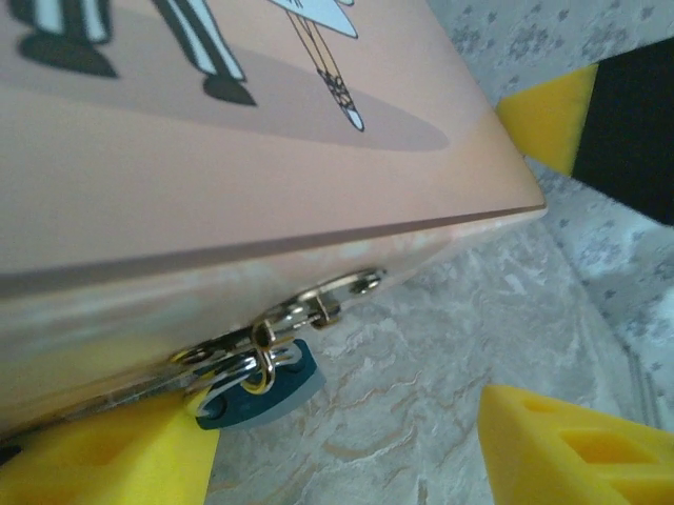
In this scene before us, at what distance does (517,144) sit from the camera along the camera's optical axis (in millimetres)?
131

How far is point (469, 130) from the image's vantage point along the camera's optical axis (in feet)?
0.354

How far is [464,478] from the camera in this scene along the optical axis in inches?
7.04

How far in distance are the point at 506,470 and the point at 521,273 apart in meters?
0.325

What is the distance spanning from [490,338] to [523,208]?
0.573 ft

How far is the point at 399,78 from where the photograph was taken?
0.092 m

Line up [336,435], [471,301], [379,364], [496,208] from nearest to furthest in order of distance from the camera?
[496,208]
[336,435]
[379,364]
[471,301]

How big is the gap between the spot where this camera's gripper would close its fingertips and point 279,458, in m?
0.044

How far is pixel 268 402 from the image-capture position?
0.278 feet

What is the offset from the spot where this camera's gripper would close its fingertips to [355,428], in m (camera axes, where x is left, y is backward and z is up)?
(-0.006, -0.055, -0.029)

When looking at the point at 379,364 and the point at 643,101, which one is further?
the point at 379,364

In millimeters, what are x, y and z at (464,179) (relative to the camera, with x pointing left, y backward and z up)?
(-28, -89, 16)

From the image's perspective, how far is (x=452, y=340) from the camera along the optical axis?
0.227m

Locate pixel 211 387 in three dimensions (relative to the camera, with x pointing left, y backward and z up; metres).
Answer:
(0.023, -0.076, -0.025)

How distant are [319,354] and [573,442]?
96 mm

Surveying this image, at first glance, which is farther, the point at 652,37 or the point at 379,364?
the point at 652,37

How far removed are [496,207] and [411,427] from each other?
0.111 meters

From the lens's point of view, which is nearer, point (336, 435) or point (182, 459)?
point (182, 459)

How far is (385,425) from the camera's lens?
16.0 centimetres

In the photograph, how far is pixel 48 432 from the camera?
2.72 inches

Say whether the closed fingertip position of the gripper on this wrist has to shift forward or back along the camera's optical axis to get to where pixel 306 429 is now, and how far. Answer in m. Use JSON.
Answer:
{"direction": "forward", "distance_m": 0.041}

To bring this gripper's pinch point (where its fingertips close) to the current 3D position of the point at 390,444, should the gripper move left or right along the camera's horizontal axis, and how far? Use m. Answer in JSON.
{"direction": "right", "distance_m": 0.019}

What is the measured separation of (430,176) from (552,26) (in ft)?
1.901

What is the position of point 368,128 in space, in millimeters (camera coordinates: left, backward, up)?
(-6, -70, 21)

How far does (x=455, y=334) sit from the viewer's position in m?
0.232

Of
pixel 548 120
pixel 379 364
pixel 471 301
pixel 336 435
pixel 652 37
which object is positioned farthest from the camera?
pixel 652 37

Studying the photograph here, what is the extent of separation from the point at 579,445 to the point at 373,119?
66 millimetres
